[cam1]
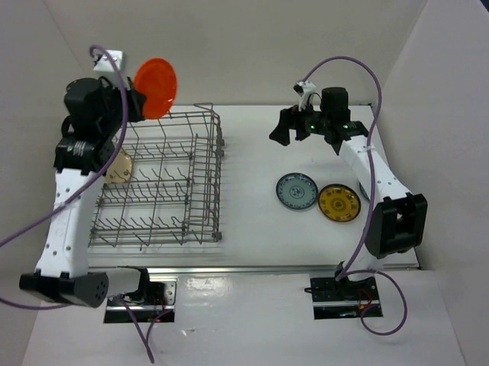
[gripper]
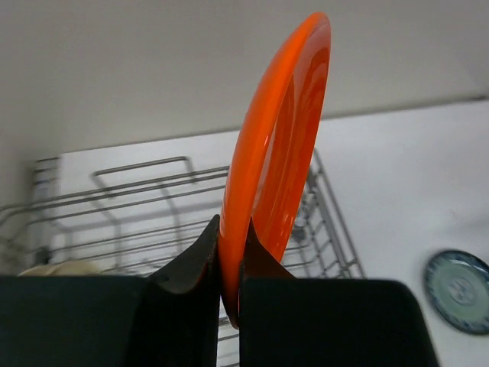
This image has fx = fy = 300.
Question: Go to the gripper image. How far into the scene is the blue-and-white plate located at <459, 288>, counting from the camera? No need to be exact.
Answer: 550 millimetres.

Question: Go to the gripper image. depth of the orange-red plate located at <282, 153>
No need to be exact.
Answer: 198 millimetres.

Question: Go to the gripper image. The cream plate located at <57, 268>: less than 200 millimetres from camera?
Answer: No.

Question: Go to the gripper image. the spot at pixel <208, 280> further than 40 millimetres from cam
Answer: Yes.

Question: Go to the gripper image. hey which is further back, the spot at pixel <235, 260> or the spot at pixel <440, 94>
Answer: The spot at pixel <440, 94>.

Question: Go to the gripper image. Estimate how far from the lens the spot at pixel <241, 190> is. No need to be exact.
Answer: 94 millimetres.

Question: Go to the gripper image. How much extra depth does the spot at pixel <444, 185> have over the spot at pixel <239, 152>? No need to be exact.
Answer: 566 millimetres.

